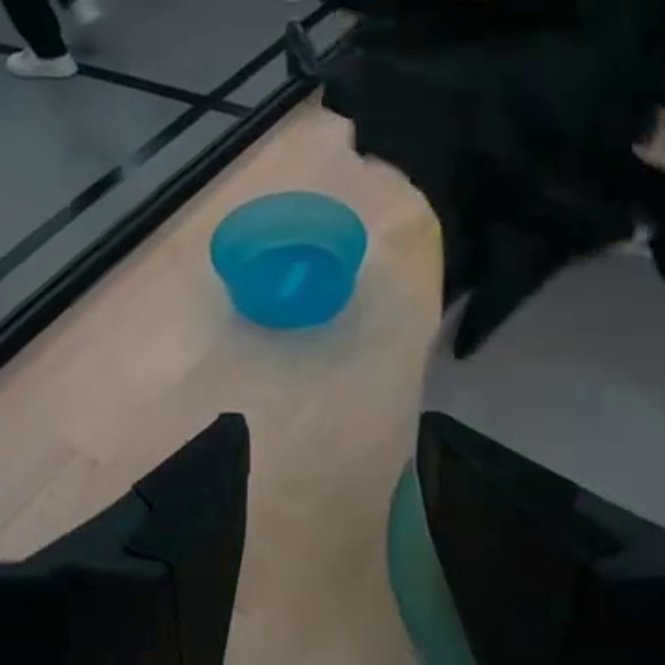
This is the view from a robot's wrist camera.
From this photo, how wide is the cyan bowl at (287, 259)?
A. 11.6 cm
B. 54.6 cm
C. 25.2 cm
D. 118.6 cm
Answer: A
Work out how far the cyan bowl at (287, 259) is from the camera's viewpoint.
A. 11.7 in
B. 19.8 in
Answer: B
